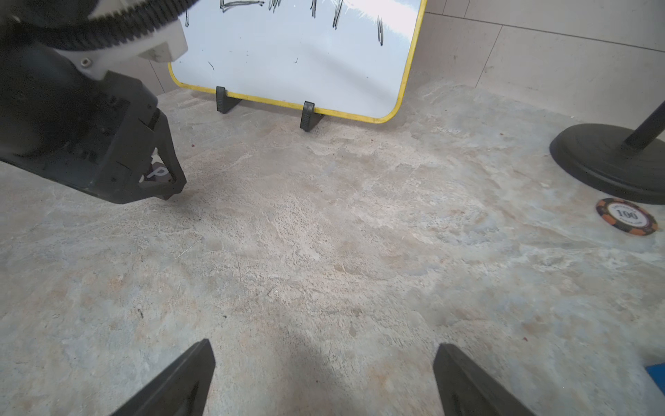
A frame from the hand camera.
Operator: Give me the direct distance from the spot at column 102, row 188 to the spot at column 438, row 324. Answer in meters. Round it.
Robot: Close to 0.23 m.
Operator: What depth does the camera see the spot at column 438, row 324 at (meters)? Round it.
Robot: Depth: 0.16 m.
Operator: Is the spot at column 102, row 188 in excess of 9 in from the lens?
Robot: no
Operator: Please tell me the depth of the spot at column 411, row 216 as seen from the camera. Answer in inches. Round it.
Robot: 9 in or so.
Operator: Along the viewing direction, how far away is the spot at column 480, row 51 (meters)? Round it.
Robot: Roughly 0.39 m.
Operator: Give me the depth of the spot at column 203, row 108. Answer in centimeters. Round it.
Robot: Close to 37 cm.
